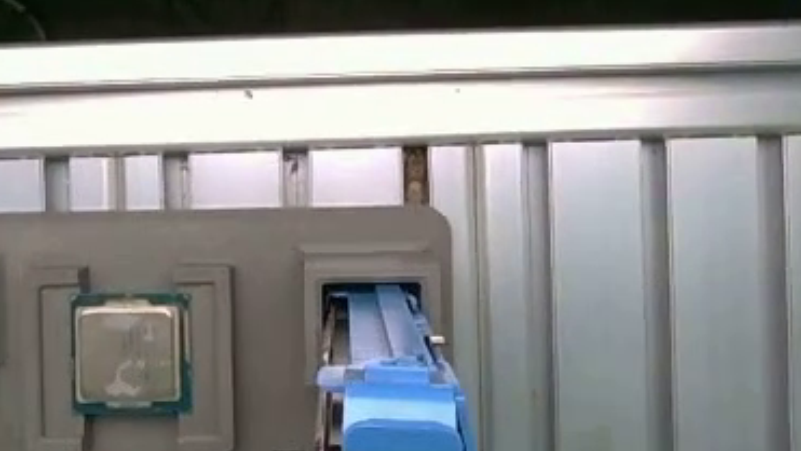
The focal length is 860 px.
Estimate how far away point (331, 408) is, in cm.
14.6
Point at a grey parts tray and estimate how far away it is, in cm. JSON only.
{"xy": [229, 247], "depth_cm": 27.8}
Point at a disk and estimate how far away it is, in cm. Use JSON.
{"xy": [378, 337], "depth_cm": 19.1}
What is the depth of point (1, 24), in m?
1.117
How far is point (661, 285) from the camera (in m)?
0.289
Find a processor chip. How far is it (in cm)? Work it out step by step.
Position in the image: (126, 354)
Edge pixels: (129, 297), (132, 414)
Span in pixels = √((132 − 129)² + (414 − 297)²) = 117 px
Real span ≈ 3.7 cm
Distance = focal length × real span ÷ span in pixels = 860 × 3.7 ÷ 117 = 27.2 cm
